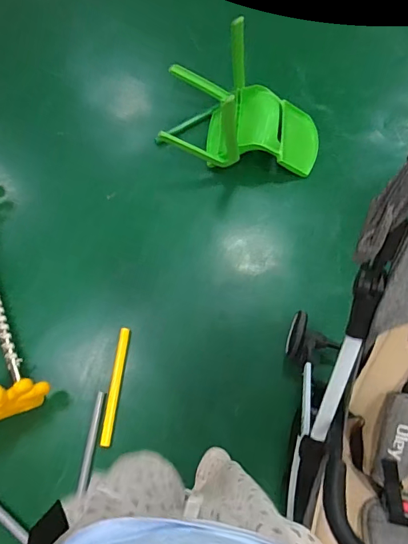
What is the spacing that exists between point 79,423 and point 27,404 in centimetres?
16.9

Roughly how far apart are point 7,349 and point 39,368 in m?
0.12

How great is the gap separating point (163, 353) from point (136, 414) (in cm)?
20.3

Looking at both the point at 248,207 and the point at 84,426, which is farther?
the point at 248,207

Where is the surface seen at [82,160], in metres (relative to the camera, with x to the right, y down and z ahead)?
(-0.620, -0.565, 2.154)

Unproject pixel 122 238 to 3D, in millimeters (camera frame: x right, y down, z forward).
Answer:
(-309, -127, 1607)

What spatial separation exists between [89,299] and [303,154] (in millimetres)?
969

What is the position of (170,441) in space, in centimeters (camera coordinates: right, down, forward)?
(-10.3, 51.2, 128.0)

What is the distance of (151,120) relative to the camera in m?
2.27

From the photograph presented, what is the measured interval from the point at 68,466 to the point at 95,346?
1.199 ft

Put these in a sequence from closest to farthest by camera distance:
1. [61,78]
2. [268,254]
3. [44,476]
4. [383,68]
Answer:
[44,476] → [268,254] → [383,68] → [61,78]

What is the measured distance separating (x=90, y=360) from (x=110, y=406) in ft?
0.53

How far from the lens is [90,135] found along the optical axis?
2154 millimetres

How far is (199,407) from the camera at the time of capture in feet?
4.32

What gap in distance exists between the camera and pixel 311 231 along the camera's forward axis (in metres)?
1.51

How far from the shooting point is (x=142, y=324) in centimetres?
141.1

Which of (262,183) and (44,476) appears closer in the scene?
(44,476)

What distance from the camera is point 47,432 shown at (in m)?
1.30

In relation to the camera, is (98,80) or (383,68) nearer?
(383,68)

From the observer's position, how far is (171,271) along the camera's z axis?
1500 mm

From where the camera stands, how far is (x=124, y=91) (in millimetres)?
2194

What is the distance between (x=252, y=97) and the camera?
5.152 feet

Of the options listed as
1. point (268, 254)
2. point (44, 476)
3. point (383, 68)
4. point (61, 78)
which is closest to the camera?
point (44, 476)
